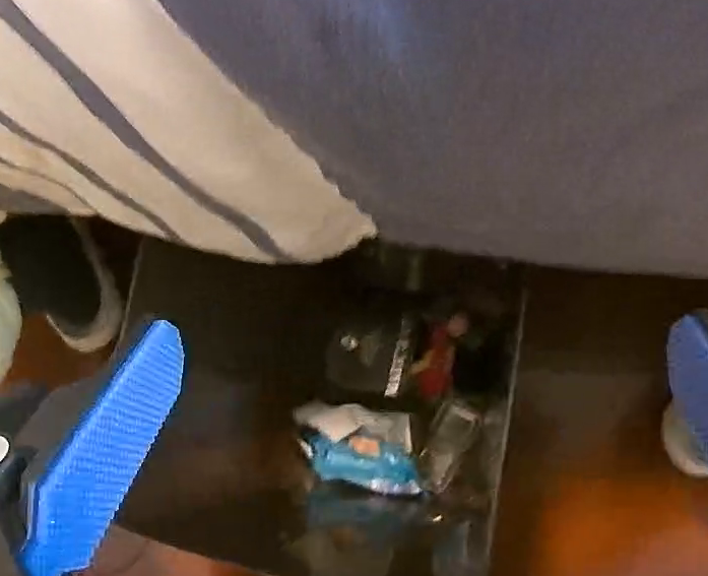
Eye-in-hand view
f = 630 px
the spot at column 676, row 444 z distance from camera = 16 inches
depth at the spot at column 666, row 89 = 4 inches
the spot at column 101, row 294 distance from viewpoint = 22 inches
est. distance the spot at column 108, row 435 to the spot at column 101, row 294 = 20 inches
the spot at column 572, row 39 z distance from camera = 4 inches
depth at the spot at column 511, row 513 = 18 inches
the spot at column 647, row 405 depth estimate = 17 inches
